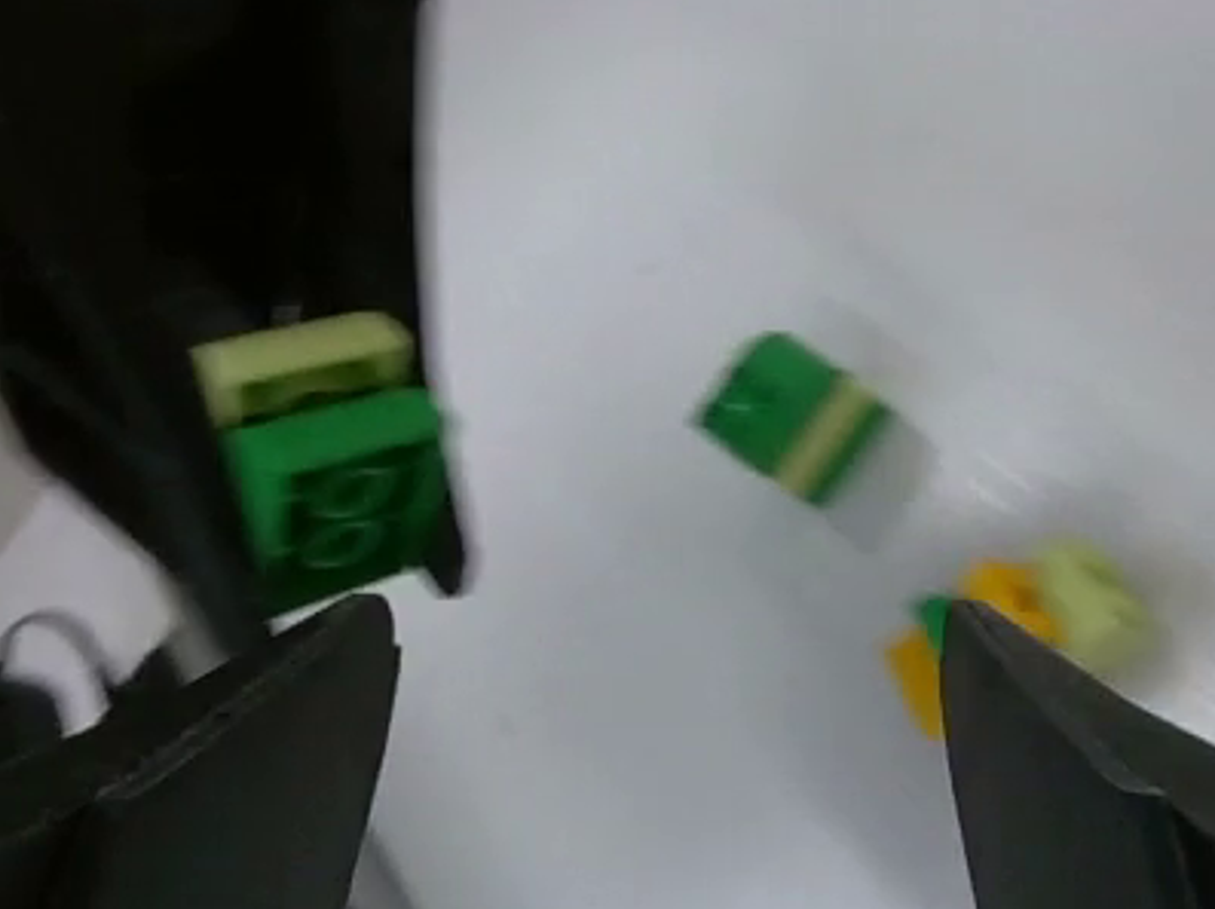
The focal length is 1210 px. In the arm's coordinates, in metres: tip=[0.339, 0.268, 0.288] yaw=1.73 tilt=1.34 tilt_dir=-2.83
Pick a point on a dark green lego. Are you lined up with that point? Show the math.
Dark green lego: at (338, 478)
Spot straight below the gripper: (1189, 848)
Offset right in the picture ≈ -0.068 m
Offset up in the picture ≈ 0.036 m
Picture right, in the arm's axes = (cos(yaw), sin(yaw)) = (cos(1.73), sin(1.73)) = (-0.159, 0.987)
Picture up, in the arm's axes = (-sin(yaw), cos(yaw)) = (-0.987, -0.159)
Move = offset right × picture right + offset up × picture up = -0.068 × (-0.159, 0.987) + 0.036 × (-0.987, -0.159) = (-0.025, -0.073) m
Target = tip + move = (0.339, 0.268) + (-0.025, -0.073) = (0.314, 0.195) m
Distance to move = √((-0.025)² + (-0.073)²) = 0.077 m
Lined up (within 0.02 m)? 0.077 ≥ 0.02, so no
